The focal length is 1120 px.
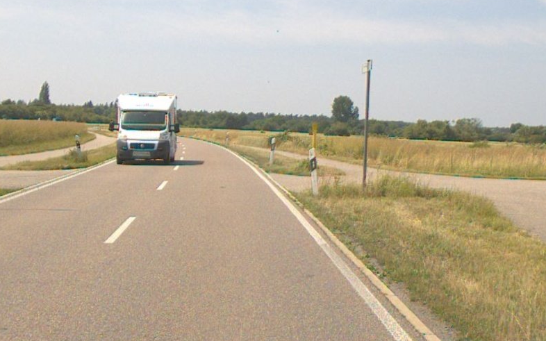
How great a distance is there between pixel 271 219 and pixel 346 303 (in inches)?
341

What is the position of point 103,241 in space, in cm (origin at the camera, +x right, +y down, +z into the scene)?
(-222, 88, 1473)

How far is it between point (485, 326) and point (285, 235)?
23.7 feet

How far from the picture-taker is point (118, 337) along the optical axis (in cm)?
809

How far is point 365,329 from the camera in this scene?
8.60m

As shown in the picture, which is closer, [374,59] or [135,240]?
[135,240]

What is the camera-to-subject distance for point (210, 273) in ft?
38.3

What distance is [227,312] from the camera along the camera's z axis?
920 cm

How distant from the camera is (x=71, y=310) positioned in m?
9.29

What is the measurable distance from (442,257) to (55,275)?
16.9 feet

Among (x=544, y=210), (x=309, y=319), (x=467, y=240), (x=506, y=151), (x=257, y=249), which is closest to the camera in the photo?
(x=309, y=319)

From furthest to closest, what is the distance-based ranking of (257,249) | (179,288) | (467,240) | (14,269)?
1. (467,240)
2. (257,249)
3. (14,269)
4. (179,288)

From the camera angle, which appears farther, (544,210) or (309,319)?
(544,210)

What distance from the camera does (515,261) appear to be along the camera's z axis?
1380 centimetres

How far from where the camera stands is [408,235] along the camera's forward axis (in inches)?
640

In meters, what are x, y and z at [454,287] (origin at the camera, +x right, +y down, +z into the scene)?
(1.78, 1.09, 11.05)

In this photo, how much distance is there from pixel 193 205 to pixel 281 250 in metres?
7.63

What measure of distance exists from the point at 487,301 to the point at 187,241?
589 centimetres

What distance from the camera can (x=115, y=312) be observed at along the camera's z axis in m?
9.30

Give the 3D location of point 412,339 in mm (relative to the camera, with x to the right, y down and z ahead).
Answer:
(1021, 1173, 8253)

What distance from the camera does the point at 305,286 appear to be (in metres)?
10.8

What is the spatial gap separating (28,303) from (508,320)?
401 cm
